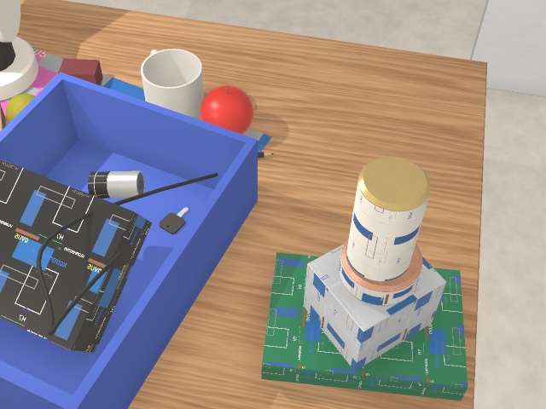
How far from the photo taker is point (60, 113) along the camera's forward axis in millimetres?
1001

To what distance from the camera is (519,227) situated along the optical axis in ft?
5.92

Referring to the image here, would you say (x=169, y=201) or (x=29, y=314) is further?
(x=169, y=201)

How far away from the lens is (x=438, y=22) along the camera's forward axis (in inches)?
92.08

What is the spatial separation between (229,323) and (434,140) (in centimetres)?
43.5

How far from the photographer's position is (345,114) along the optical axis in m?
1.12

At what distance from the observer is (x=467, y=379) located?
0.80m

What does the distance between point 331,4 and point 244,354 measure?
176.9 centimetres

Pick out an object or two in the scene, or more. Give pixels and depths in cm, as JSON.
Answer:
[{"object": "key", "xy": [173, 221], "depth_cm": 96.9}, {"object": "battery", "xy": [115, 184], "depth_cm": 86.5}]

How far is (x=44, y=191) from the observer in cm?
84.0

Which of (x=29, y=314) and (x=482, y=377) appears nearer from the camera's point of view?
(x=29, y=314)

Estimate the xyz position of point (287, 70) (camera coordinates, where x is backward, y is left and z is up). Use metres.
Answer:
(-1.182, -0.025, 0.221)

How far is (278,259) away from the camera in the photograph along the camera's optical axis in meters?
0.90

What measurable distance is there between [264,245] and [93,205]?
0.786 feet

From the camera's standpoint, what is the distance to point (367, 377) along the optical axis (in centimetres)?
80.1

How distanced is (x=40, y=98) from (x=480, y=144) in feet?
2.08

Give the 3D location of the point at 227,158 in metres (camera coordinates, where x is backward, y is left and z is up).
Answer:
(-0.946, 0.060, 0.061)

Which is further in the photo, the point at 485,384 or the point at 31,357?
the point at 485,384
